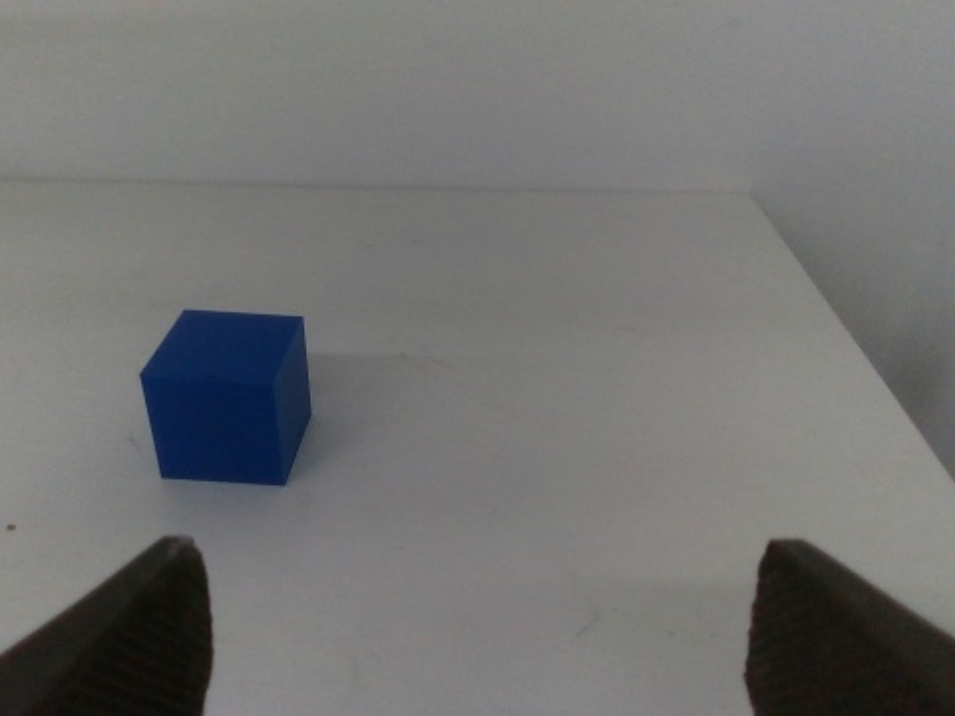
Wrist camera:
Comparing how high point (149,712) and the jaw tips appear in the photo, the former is lower.
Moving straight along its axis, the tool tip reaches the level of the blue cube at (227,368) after 21.7 centimetres.
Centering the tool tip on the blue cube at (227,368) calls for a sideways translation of 8.5 centimetres left.
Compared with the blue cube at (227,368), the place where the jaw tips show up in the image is lower.
